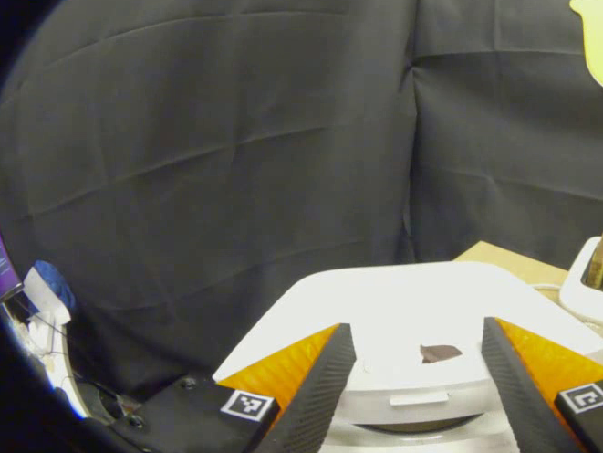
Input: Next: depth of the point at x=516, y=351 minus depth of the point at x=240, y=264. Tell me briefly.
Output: Depth difference is -65.7 cm.
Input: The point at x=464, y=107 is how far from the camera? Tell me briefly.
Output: Its depth is about 55.7 cm.
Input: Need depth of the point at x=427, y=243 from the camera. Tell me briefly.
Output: Looks like 81.8 cm.
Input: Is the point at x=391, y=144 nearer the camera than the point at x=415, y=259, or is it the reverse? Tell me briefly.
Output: The point at x=391, y=144, by the look of it.
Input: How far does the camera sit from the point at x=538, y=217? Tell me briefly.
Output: Maybe 48.8 cm.
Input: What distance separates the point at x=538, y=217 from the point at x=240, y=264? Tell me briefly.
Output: I get 74.0 cm.
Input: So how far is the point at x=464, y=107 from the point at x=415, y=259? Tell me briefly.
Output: ~55.7 cm
